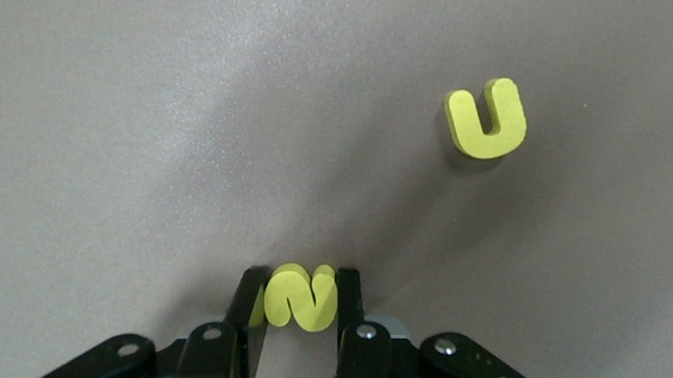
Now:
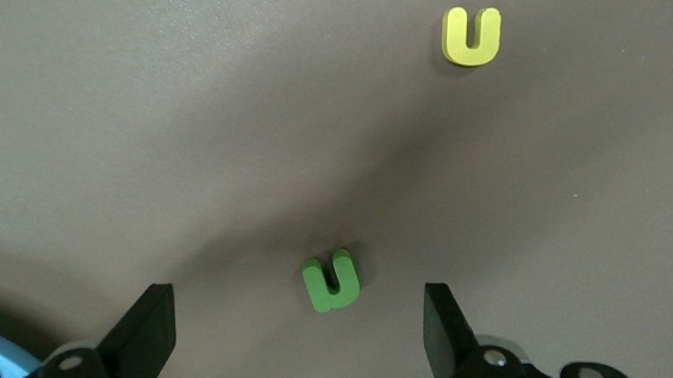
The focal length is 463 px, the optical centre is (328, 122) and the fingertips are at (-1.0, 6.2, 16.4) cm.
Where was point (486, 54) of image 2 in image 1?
[512, 137]
